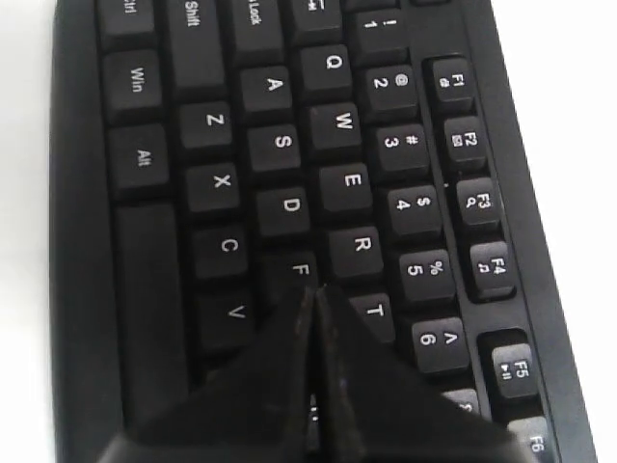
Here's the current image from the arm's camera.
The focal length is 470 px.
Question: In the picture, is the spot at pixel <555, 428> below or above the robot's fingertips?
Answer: below

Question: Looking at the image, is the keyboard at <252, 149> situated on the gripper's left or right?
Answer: left

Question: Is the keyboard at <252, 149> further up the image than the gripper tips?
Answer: yes

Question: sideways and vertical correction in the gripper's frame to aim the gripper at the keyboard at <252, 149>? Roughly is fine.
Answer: 2cm left, 4cm up

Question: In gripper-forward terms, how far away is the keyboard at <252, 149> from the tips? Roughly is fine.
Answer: 4cm

